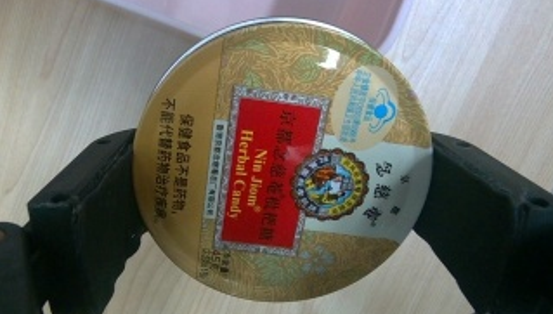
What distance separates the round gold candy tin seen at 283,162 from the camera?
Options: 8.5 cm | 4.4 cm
8.5 cm
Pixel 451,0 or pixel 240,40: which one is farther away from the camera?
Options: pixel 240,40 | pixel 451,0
pixel 451,0
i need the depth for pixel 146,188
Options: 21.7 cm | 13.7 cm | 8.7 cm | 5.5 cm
8.7 cm
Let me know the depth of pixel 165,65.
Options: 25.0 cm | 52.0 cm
25.0 cm
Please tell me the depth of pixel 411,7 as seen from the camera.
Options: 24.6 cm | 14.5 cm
24.6 cm
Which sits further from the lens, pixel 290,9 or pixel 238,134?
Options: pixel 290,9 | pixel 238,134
pixel 290,9
